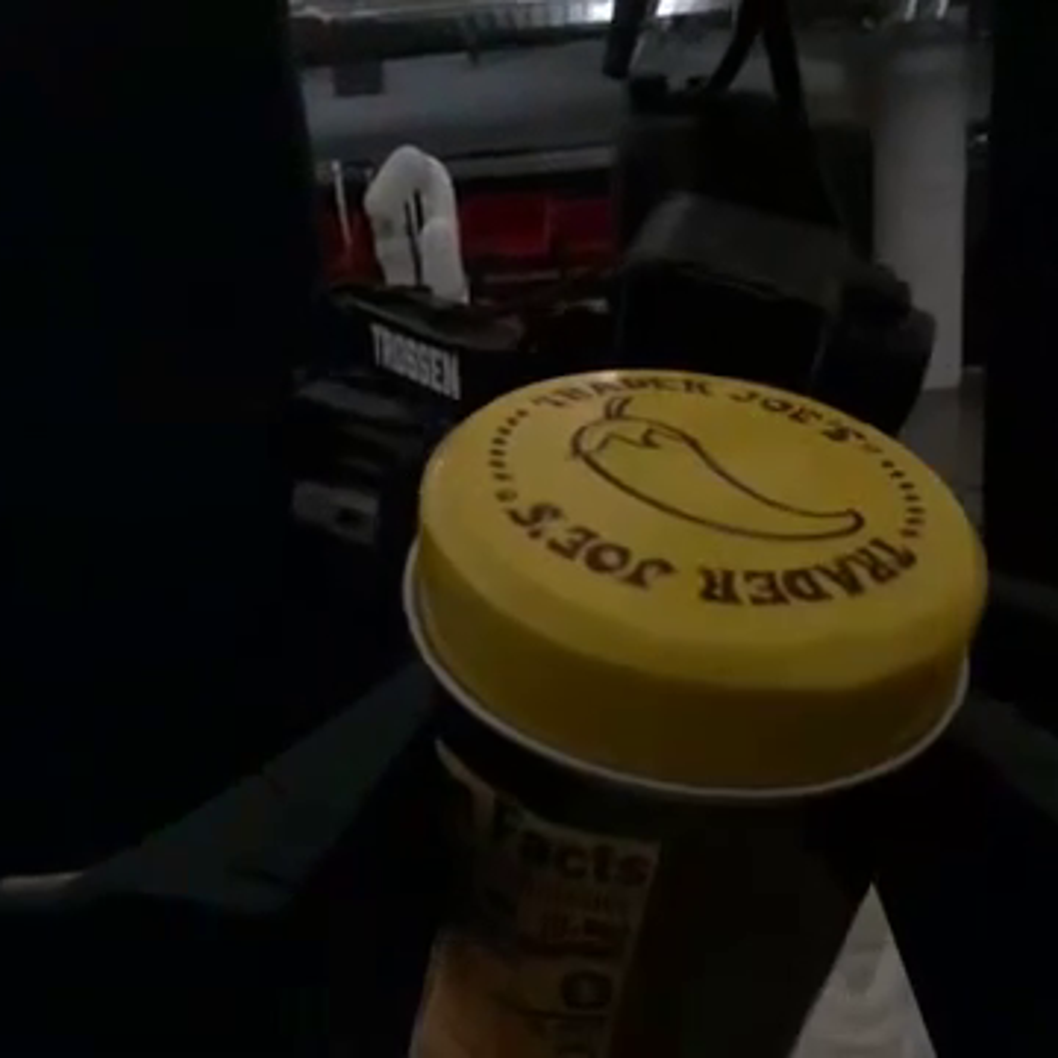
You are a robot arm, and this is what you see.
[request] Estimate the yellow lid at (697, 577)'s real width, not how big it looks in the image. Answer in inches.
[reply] 1.7 inches
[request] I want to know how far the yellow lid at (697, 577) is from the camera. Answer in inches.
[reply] 2.8 inches
